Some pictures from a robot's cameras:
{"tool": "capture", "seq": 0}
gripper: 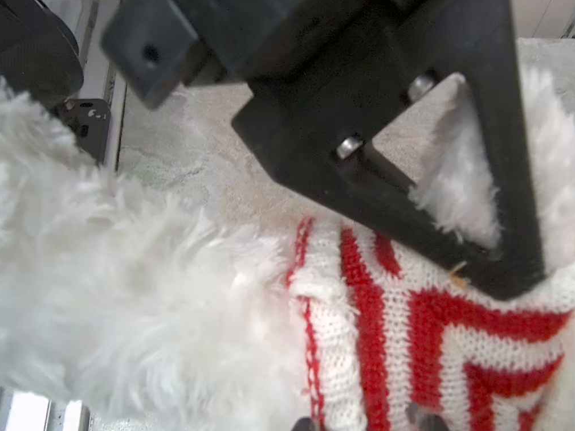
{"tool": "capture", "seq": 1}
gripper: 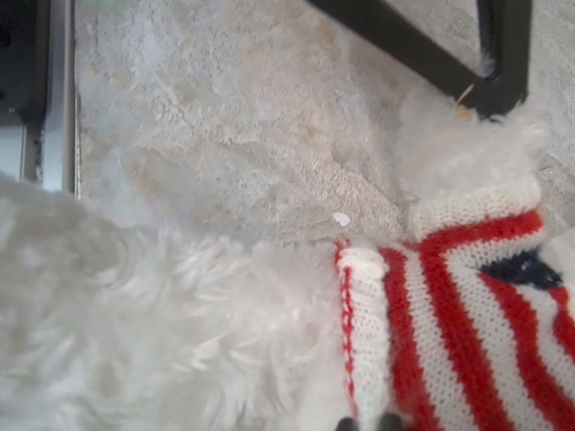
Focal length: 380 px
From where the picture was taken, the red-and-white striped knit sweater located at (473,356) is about 4 inches away.
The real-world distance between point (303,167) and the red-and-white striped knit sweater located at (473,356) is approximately 6 inches.
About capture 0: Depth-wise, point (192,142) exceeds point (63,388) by 11 inches.
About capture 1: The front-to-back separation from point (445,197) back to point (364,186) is 4 inches.
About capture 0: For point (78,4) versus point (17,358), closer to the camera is point (17,358).
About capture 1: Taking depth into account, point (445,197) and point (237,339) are 3 inches apart.
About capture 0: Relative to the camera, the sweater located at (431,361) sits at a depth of 4 inches.
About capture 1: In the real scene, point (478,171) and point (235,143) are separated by 6 inches, point to point.
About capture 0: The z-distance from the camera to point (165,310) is 5 inches.
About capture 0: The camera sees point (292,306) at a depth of 4 inches.
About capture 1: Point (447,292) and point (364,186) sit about 4 inches from each other.
